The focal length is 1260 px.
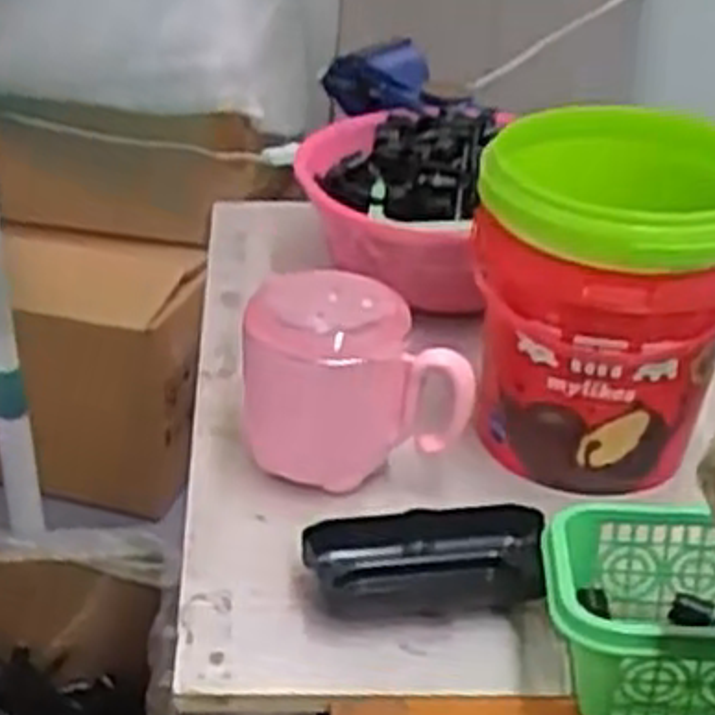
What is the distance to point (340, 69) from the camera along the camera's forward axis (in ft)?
3.173

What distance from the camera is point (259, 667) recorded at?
1.714ft

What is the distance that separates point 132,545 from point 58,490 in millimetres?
930

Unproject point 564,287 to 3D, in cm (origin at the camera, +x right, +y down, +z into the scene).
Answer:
(9.0, -3.0, 56.4)

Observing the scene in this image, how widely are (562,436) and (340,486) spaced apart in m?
0.110

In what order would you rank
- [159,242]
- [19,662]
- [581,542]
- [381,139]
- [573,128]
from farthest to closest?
[159,242]
[19,662]
[381,139]
[573,128]
[581,542]

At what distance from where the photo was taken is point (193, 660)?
515 millimetres

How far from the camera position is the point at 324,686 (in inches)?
19.92

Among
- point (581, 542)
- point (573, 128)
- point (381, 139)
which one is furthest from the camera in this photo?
point (381, 139)

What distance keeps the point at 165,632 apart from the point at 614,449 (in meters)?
0.408

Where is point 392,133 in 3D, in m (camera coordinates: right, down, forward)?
(0.021, -0.138, 0.804)

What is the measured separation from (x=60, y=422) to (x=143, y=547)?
0.886m

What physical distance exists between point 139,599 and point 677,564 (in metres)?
0.522

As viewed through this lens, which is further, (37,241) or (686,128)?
(37,241)

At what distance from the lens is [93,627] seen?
981 mm

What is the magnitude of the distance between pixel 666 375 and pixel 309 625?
200 mm

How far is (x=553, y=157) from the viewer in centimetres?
64.3

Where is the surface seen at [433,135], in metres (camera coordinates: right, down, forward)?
(0.046, -0.134, 0.791)

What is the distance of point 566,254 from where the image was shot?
0.564 m

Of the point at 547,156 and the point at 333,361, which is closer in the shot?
the point at 333,361

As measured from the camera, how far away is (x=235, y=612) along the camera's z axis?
0.551m

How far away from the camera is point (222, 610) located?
543 millimetres
